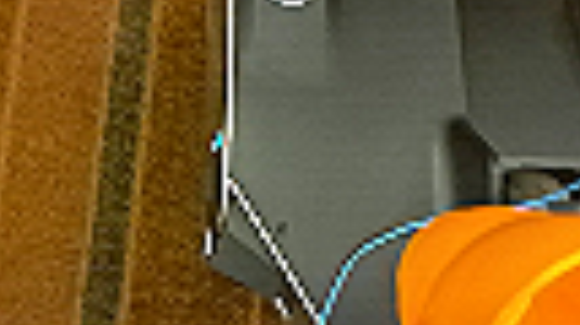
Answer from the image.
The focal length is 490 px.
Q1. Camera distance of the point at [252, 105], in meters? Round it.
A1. 0.44

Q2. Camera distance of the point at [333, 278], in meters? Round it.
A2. 0.41

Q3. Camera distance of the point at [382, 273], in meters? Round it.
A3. 0.41

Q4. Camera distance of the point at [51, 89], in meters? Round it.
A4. 0.70

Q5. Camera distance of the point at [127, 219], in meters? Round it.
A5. 0.70

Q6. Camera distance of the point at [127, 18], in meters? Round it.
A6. 0.71

